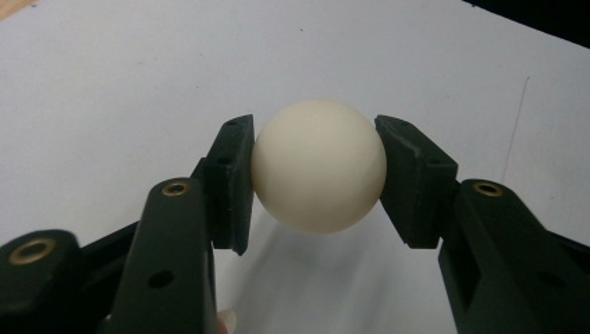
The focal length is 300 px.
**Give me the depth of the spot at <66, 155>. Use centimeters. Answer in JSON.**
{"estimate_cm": 14.3}

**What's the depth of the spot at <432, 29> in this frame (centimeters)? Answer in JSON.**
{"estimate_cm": 22.5}

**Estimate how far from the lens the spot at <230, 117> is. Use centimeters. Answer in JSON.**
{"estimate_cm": 16.5}

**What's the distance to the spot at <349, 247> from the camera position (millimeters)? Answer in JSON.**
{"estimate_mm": 137}

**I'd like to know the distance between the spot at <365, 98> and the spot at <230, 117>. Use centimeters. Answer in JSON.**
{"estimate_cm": 8.2}

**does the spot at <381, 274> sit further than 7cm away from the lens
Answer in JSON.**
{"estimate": true}

